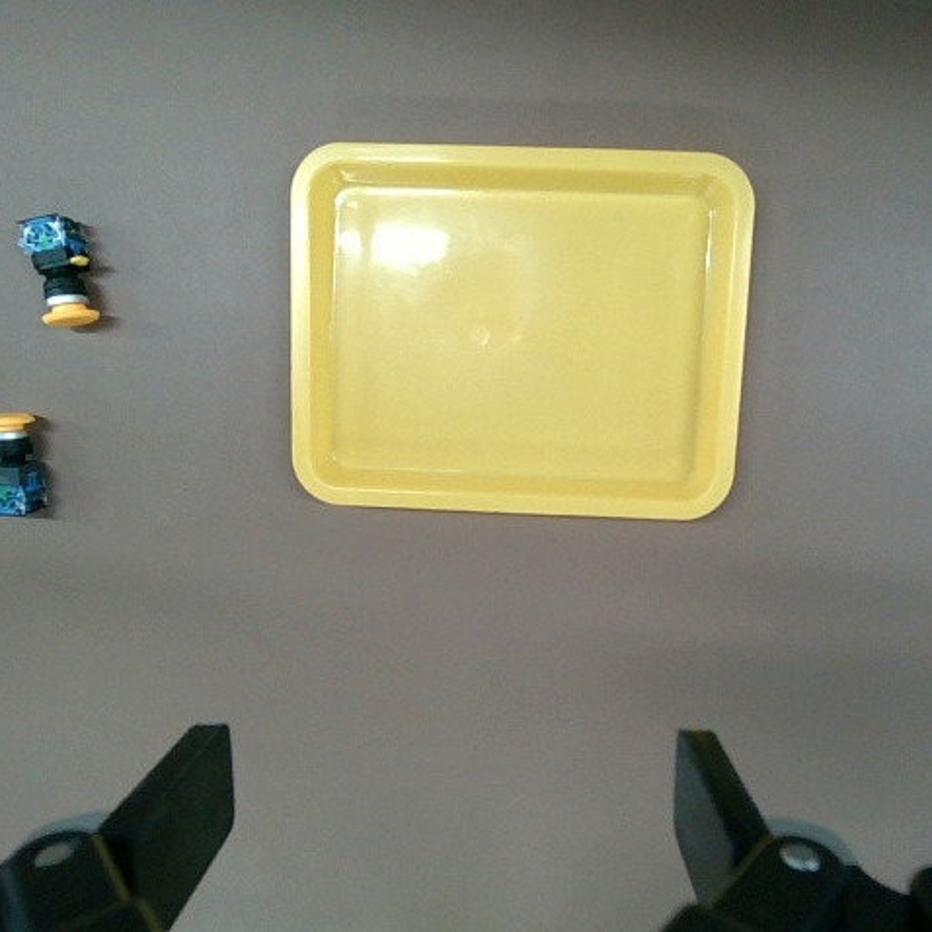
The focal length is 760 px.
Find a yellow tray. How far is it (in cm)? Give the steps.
Position in the image: (523, 160)
Edge pixels: (291, 323), (745, 338)
Size in the image = sqrt((745 - 291)**2 + (338 - 323)**2) = 454 px
Real size ~ 33.9 cm
Depth = focal length * real size / size in the image = 760 * 33.9 / 454 = 56.7 cm
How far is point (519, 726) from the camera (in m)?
0.628
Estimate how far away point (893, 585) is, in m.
0.597
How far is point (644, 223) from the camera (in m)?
0.567
